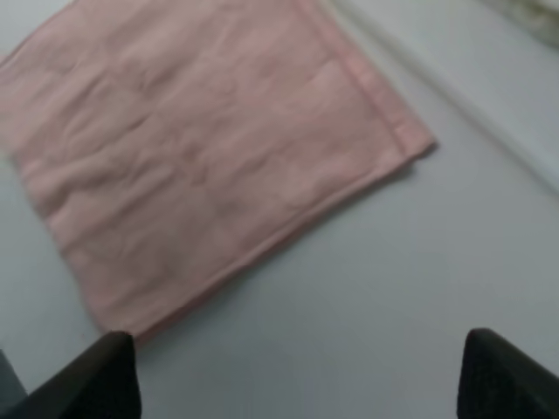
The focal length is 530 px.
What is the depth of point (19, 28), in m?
0.40
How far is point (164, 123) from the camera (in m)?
0.35
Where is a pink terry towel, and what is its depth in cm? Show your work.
Pixel: (181, 133)
Edges: (42, 217), (330, 21)
Apparent span = √((330 - 42)² + (217 - 21)²) = 348 px
Real span ≈ 23.2 cm
Depth = focal length · real span / apparent span = 530 · 23.2 / 348 = 35.3 cm
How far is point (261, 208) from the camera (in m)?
0.32
